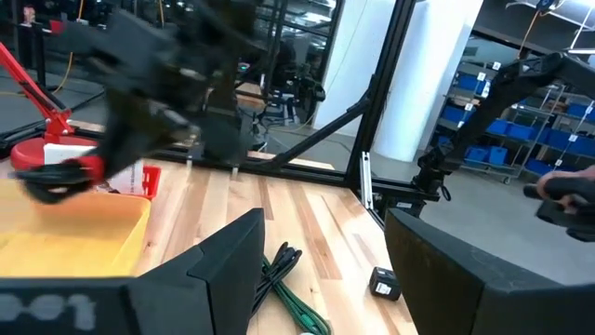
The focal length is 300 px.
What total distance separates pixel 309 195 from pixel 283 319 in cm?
38.4

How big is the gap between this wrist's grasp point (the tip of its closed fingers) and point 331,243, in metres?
0.45

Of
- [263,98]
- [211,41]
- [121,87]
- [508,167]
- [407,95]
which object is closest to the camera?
[121,87]

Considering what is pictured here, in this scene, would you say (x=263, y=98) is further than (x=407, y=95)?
No

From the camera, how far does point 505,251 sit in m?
2.66

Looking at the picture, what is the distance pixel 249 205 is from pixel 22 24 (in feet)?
15.29

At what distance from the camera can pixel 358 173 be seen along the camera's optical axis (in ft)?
2.64

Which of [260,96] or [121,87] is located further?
[260,96]

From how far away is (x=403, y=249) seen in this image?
0.09 m

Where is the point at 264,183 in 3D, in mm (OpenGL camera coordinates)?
(-83, -32, -719)

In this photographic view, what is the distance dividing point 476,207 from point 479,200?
383 mm

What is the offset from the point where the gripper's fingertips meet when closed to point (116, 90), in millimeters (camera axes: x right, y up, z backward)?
(-162, 85, -139)

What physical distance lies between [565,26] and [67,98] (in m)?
6.98

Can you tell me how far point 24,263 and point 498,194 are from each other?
519.7cm

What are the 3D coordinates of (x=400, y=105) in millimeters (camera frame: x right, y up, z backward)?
(1391, 893, -4147)

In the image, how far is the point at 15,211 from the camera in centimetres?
37.3

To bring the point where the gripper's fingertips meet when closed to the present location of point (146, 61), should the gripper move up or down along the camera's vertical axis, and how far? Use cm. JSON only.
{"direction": "up", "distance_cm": 10.4}

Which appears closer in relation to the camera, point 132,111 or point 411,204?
point 132,111

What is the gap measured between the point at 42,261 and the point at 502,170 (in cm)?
613.6

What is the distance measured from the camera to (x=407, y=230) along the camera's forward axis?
0.289 feet

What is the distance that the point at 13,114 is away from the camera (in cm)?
296.5

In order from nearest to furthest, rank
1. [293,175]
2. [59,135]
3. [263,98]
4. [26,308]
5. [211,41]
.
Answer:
[26,308], [211,41], [59,135], [293,175], [263,98]

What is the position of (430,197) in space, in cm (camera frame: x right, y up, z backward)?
(38.7, -8.0, -88.4)

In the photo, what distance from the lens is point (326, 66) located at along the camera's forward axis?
13.152 ft

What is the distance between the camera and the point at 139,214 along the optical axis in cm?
40.5

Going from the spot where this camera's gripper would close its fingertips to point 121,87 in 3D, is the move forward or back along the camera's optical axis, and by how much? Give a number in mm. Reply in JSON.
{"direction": "forward", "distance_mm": 137}

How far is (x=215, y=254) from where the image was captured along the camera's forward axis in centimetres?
7.1
